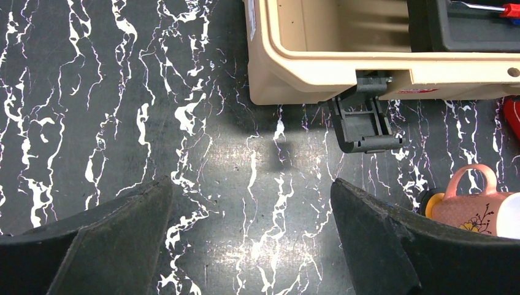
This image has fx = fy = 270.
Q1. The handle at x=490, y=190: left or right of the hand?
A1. right

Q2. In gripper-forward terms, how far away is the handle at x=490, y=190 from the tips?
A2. About 8.3 cm.

